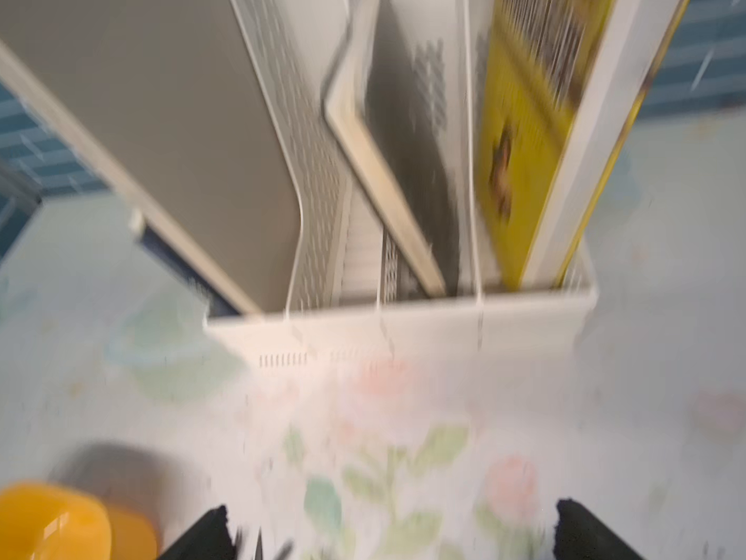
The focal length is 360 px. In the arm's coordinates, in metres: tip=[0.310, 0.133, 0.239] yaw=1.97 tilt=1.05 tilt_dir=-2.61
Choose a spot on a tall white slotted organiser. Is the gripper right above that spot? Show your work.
Tall white slotted organiser: pixel (349, 315)
Spot straight below the gripper: (446, 544)
Error right in the picture: about -0.060 m
Error up in the picture: about 0.149 m
Picture right, in the arm's axes = (cos(yaw), sin(yaw)) = (cos(1.97), sin(1.97)) = (-0.389, 0.921)
Picture up, in the arm's axes = (-sin(yaw), cos(yaw)) = (-0.921, -0.389)
Move = error right * picture right + error up * picture up = -0.060 * (-0.389, 0.921) + 0.149 * (-0.921, -0.389) = (-0.114, -0.113) m
Goal = tip + move = (0.310, 0.133) + (-0.114, -0.113) = (0.196, 0.020) m
Distance to move = sqrt((-0.114)^2 + (-0.113)^2) = 0.161 m
Lined up (within 0.02 m)? 0.161 >= 0.02, so no
